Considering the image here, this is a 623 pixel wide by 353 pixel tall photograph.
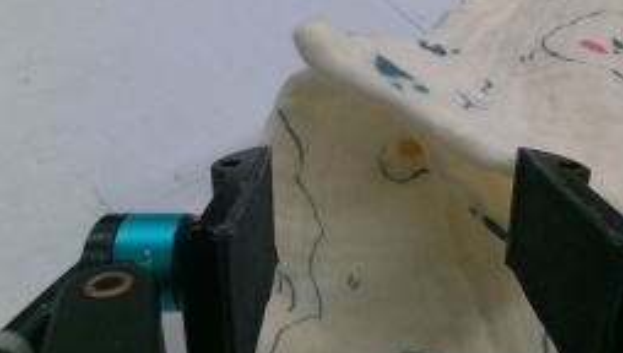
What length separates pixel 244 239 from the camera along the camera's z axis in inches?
3.09

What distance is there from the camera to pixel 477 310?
125 mm

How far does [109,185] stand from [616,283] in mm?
143

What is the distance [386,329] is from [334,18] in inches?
5.89

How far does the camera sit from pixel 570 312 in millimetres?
77

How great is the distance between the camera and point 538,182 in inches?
3.51

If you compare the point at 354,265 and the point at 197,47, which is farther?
the point at 197,47

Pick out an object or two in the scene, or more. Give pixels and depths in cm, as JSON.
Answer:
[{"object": "cloth", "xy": [459, 150], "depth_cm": 10.6}]

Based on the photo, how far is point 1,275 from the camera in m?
0.146

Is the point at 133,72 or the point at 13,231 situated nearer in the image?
the point at 13,231

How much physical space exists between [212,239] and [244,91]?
0.428 ft

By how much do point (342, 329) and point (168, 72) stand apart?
4.87 inches

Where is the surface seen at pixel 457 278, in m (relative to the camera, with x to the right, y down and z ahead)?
(0.036, 0.025, 0.131)

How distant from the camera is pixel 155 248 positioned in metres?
0.077

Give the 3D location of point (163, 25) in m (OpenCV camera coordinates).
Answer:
(-0.060, -0.061, 0.218)

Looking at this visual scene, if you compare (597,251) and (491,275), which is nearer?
(597,251)

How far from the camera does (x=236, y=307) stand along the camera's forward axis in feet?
0.246

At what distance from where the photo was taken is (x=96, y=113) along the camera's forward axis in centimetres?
18.5
